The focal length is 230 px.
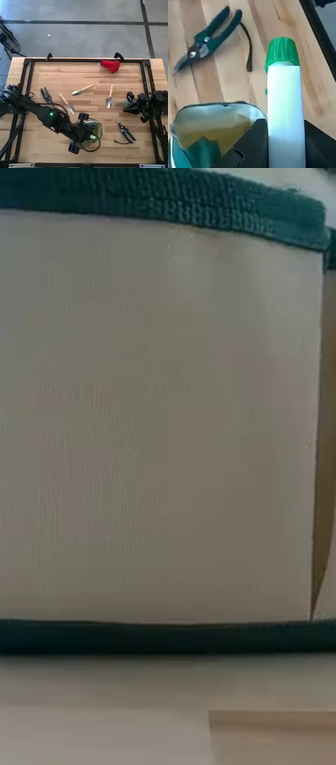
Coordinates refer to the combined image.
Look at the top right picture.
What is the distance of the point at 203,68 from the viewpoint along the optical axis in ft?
1.331

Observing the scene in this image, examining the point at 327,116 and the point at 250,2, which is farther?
the point at 250,2

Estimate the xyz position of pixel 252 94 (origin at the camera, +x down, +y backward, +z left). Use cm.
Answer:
(1.8, -37.7, -0.1)

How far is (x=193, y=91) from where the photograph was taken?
0.390m

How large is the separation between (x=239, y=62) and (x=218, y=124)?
201mm

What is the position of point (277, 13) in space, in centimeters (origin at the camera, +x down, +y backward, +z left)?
(-13.3, -44.0, -4.7)

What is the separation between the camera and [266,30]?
0.425 metres

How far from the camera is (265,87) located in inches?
14.95

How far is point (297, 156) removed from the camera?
0.083 m

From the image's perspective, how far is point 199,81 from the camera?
0.396 m

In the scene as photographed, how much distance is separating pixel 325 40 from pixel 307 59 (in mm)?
50

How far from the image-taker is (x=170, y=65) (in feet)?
1.362

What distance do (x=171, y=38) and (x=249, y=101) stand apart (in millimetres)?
196

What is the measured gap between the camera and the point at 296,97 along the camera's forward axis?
9.2 centimetres

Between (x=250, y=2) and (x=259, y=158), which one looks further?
(x=250, y=2)

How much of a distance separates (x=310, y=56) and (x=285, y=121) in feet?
1.066

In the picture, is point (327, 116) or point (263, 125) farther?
point (327, 116)

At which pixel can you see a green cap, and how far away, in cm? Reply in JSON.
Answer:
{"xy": [282, 51], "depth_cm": 10.3}
